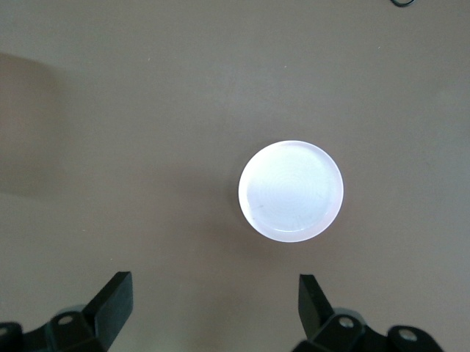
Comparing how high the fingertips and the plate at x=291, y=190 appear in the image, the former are lower.
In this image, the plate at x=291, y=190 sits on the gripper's right.
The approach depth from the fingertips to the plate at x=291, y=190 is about 14.1 in.
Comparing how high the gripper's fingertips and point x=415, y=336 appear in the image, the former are higher.
